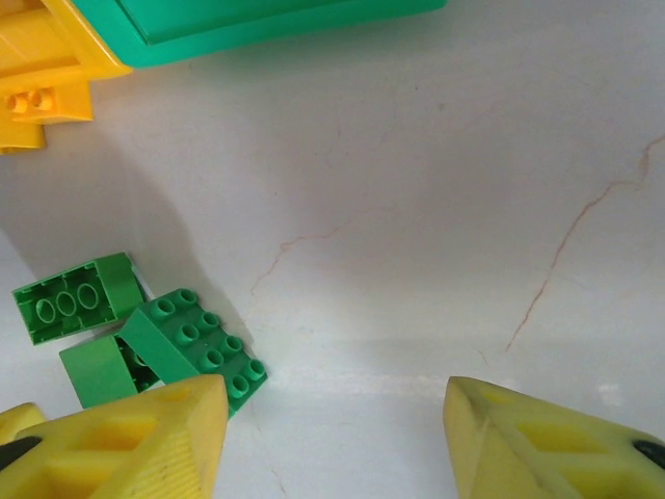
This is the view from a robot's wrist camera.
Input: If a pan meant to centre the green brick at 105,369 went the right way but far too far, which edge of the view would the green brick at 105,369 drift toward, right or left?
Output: right
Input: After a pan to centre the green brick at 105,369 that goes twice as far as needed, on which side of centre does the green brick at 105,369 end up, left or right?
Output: right
